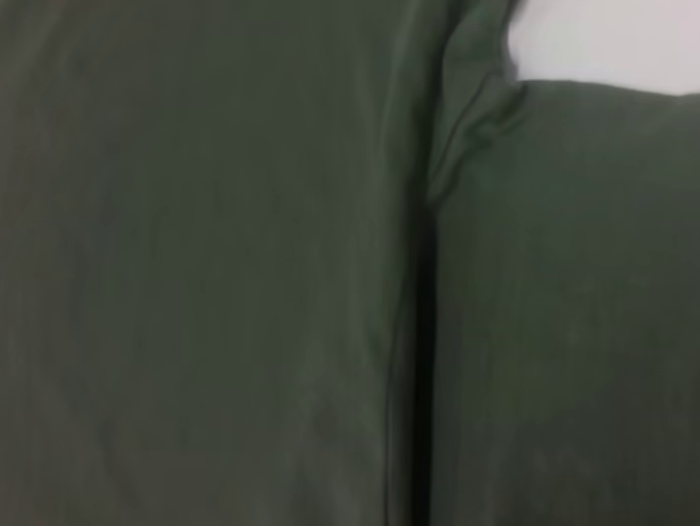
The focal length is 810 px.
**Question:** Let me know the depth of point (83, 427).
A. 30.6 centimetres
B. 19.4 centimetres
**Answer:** A

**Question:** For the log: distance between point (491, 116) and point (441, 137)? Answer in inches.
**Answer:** 0.6 inches

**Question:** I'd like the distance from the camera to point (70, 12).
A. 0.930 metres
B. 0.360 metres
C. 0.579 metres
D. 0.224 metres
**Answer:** B

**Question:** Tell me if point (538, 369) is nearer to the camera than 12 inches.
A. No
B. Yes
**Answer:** B

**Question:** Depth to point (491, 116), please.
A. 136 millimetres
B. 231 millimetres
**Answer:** B

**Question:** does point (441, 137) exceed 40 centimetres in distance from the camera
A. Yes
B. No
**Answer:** B

